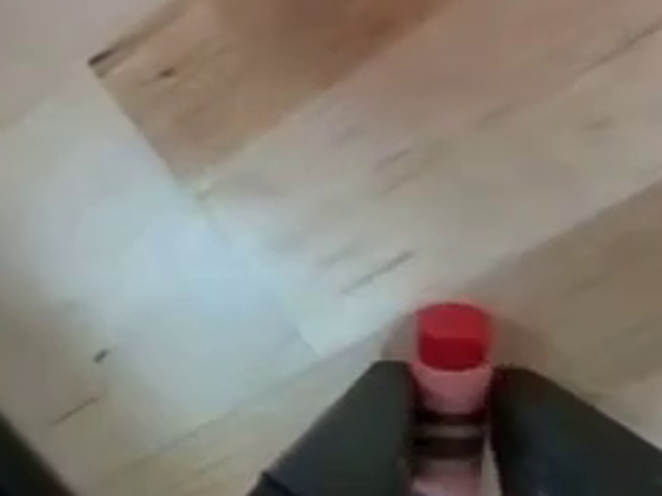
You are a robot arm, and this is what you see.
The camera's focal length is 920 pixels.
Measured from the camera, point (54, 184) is 0.108 metres away.
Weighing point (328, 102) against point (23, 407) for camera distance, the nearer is point (328, 102).
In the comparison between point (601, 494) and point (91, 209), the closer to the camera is point (601, 494).
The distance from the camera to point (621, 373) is 0.101 metres.
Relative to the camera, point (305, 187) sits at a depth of 0.100 metres.
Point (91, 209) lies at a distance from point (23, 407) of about 0.032 metres.
